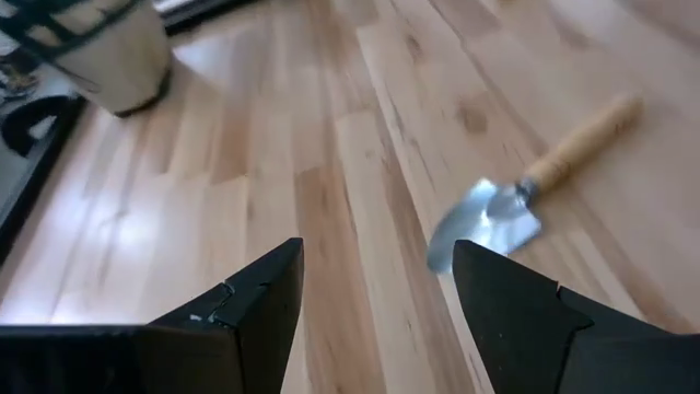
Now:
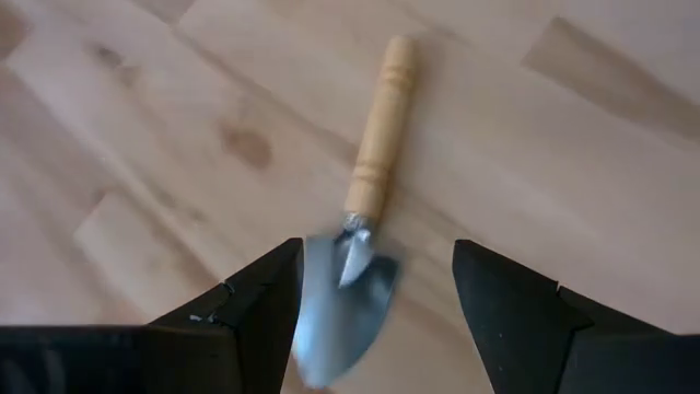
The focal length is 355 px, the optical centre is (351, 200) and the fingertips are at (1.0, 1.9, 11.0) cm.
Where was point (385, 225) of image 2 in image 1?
[541, 203]
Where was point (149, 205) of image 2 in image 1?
[388, 125]
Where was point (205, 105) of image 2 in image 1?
[456, 87]
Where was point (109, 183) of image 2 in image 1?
[372, 104]
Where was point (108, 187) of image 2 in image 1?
[370, 106]
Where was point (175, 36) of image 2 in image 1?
[462, 48]
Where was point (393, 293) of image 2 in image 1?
[524, 244]
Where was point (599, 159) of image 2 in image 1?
out of view
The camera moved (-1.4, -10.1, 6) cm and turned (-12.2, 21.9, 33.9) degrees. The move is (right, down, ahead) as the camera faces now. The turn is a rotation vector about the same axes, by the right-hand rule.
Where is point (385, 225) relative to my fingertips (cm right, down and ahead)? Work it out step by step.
Same point in image 1: (541, 203)
Lens distortion: small
Without the rotation = (541, 203) rotated by (12.2, -21.9, -33.9) degrees = (352, 70)
Shift in y = 70 - 225 = -155 px
Pixels from centre = 70 - 200 = -130 px
Depth = (focal length * move down - pixels from centre * move ahead) / shift = (355 * (-10.1) - (-130) * 6) / (-155) = (-3585.5 - (-780)) / (-155) = -2805.5 / (-155) = 18.1 cm
Right of the camera = (x - centre x) * depth / focal length = (385 - 351) * 18.1 / 355 = 1.7 cm
Down from the camera = (y - centre y) * depth / focal length = (225 - 200) * 18.1 / 355 = 1.3 cm
Offset = (right, down, depth) - fingertips = (1.7, 1.3, 18.1) - (1.0, 1.9, 11.0) = (0.7, -0.6, 7.1) cm
Would closing now pinch that exact spot? no
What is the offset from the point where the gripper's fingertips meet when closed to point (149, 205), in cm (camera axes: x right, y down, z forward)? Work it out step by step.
Same point in image 1: (388, 125)
Lens distortion: small
Without the rotation = (388, 125) rotated by (12.2, -21.9, -33.9) degrees = (174, 71)
Shift in y = 71 - 205 = -134 px
Pixels from centre = 71 - 200 = -129 px
Depth = (focal length * move down - pixels from centre * move ahead) / shift = (355 * (-10.1) - (-129) * 6) / (-134) = (-3585.5 - (-774)) / (-134) = -2811.5 / (-134) = 21.0 cm
Right of the camera ≈ -12.1 cm
Down from the camera ≈ 0.3 cm
Offset = (right, down, depth) - fingertips = (-12.1, 0.3, 21.0) - (1.0, 1.9, 11.0) = (-13.1, -1.6, 10.0) cm
Would closing now pinch that exact spot? no
